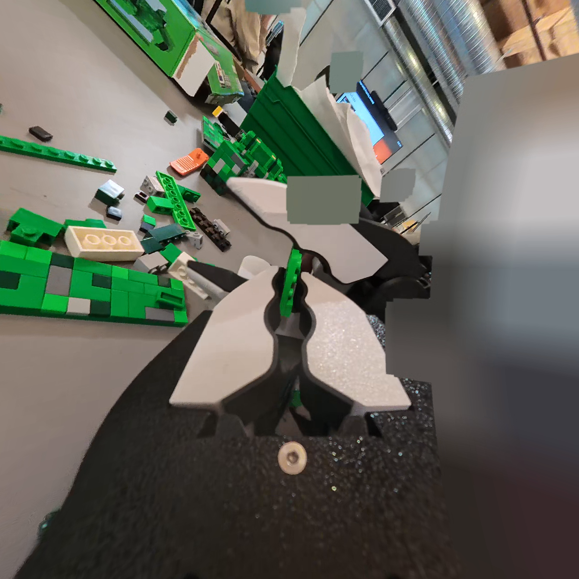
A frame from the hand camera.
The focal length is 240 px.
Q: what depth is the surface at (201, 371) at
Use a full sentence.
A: The surface at (201, 371) is at a depth of 72 mm.
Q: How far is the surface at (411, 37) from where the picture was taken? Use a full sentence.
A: Looking through the camera, the surface at (411, 37) is about 4571 mm away.
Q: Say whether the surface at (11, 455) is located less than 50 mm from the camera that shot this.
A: Nope
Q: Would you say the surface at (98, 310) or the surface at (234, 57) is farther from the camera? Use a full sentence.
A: Between the surface at (98, 310) and the surface at (234, 57), the object deeper in the scene is the surface at (234, 57).
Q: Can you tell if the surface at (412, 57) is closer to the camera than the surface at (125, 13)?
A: Nope
